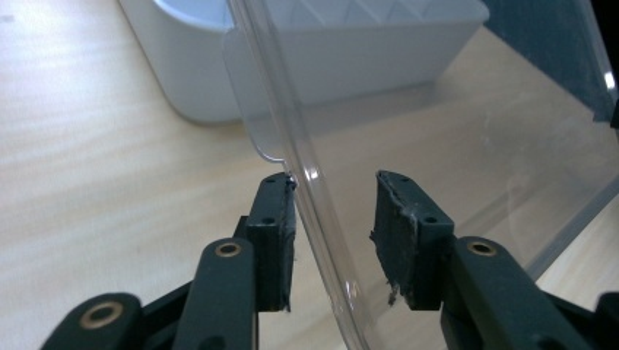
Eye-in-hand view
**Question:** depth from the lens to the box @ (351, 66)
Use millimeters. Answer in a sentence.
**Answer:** From the viewpoint of this photo, the box @ (351, 66) is 213 mm away.

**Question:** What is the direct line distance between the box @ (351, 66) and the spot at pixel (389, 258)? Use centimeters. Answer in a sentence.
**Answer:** The 3D distance between the box @ (351, 66) and the spot at pixel (389, 258) comes to 15.6 cm.

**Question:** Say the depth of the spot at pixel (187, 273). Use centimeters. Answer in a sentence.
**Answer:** The range from the camera to the spot at pixel (187, 273) is 16.4 cm.

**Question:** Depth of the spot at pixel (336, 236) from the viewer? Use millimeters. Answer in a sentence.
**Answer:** The z-distance from the camera to the spot at pixel (336, 236) is 132 mm.

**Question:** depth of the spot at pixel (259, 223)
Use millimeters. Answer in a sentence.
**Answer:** The range from the camera to the spot at pixel (259, 223) is 76 mm.

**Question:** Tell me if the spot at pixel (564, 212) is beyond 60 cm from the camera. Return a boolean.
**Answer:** False

